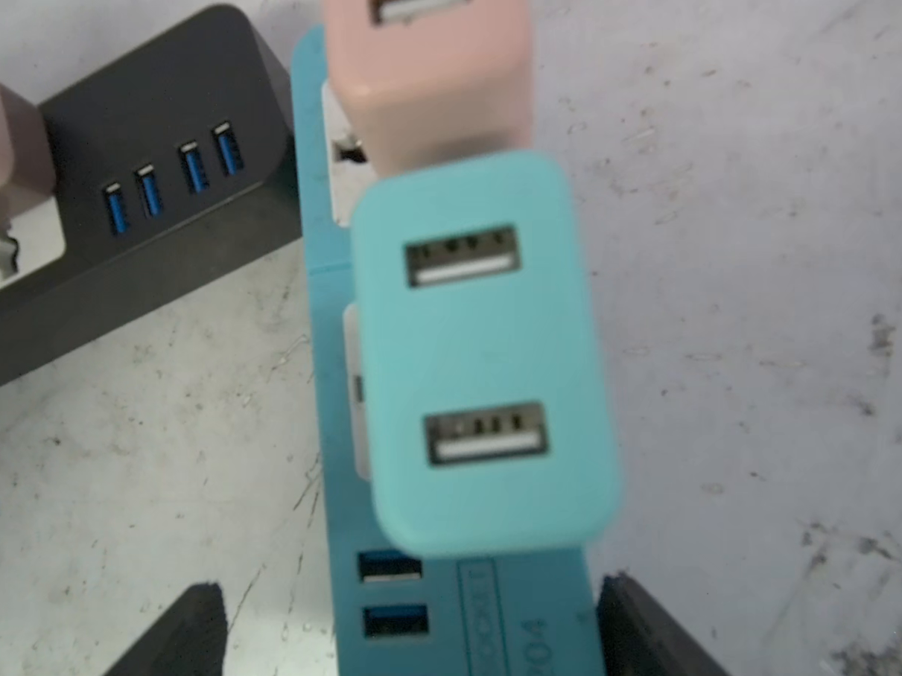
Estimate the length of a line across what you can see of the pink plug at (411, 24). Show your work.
True span ≈ 2.4 cm
Opposite edges: (326, 34), (529, 12)
Span in pixels = sqrt((529 - 326)^2 + (34 - 12)^2) = 204 px
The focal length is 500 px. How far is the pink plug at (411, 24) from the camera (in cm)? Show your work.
Distance = focal length * true span / span in pixels = 500 * 2.4 / 204 = 5.9 cm
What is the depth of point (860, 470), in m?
0.109
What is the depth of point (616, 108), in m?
0.132
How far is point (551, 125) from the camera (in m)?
0.135
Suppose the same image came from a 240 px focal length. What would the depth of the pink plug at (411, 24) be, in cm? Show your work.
Distance = focal length * true span / span in pixels = 240 * 2.4 / 204 = 2.8 cm
